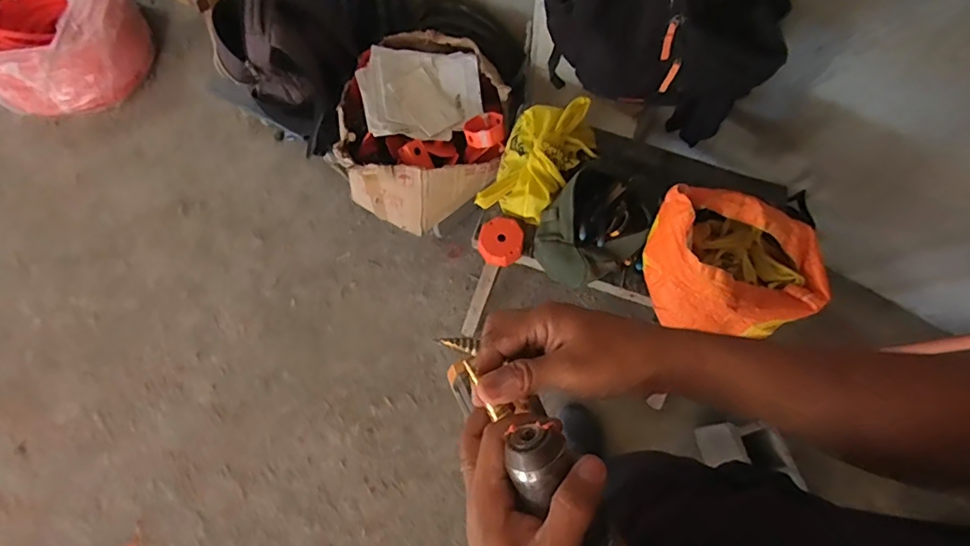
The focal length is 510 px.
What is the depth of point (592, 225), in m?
1.090
